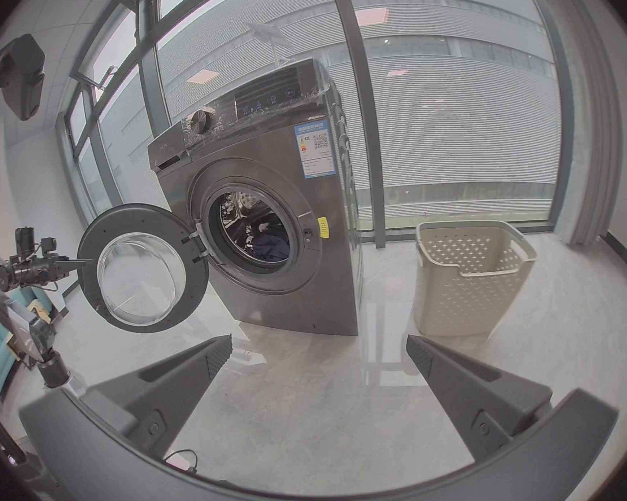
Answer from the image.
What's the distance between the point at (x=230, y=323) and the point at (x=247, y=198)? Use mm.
I'd say 640 millimetres.
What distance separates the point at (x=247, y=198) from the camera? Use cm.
Around 59.4 centimetres.
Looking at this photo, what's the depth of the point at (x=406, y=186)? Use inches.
39.7 inches from the camera.
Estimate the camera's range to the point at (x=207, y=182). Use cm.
Depth: 46.2 centimetres.
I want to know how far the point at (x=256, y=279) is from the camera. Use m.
I'd say 0.626 metres.
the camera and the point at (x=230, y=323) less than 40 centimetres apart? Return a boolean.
false
